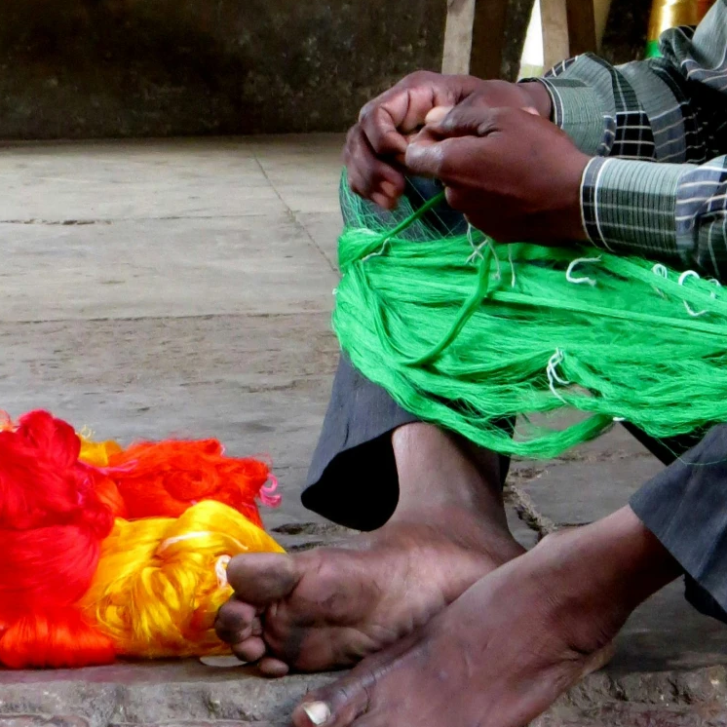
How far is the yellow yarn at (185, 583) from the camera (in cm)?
177.4
